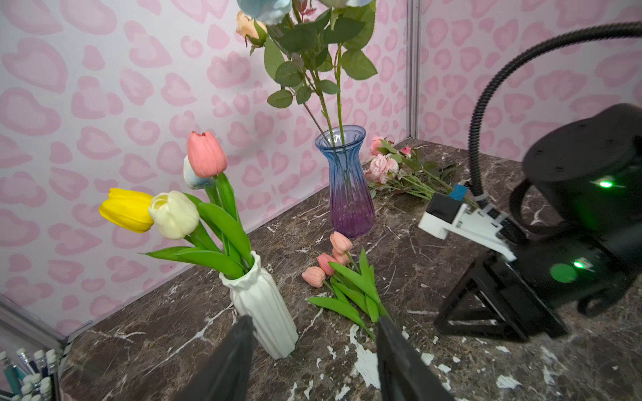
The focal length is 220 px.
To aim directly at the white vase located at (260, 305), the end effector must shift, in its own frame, down.
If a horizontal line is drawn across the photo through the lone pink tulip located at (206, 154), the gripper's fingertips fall below it.
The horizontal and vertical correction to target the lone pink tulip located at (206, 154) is 10.4 cm to the left and 2.6 cm up.
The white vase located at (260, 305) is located 21.8 cm from the end effector's fingertips.
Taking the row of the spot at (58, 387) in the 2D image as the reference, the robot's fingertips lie above it.
